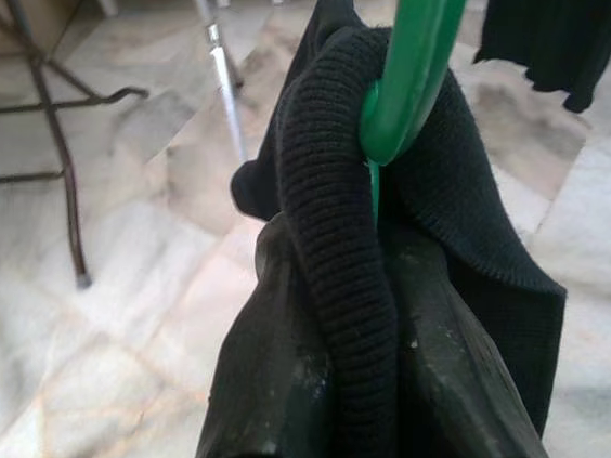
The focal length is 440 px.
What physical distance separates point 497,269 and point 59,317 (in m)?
0.94

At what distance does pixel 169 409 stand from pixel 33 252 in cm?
47.5

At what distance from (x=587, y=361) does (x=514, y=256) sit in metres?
0.84

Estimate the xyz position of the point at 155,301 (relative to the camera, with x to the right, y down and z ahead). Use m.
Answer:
(-0.298, 0.144, 0.858)

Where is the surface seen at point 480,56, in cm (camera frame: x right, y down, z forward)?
(41.1, -40.5, 99.7)

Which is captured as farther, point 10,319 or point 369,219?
point 10,319

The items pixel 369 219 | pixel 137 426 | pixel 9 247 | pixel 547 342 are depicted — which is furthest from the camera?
pixel 9 247

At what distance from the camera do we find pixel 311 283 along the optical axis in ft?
0.20

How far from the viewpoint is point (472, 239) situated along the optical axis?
89mm

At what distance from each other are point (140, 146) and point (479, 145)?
111.5 centimetres

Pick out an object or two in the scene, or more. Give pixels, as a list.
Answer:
- green hanger (412, 60)

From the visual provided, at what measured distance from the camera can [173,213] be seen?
37.98 inches

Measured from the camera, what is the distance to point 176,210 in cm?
97.0

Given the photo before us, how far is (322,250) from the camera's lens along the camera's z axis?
0.06 meters

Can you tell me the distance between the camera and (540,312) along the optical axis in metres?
0.10

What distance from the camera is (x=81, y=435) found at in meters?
0.75

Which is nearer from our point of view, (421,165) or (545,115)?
(421,165)

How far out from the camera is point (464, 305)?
0.215 ft
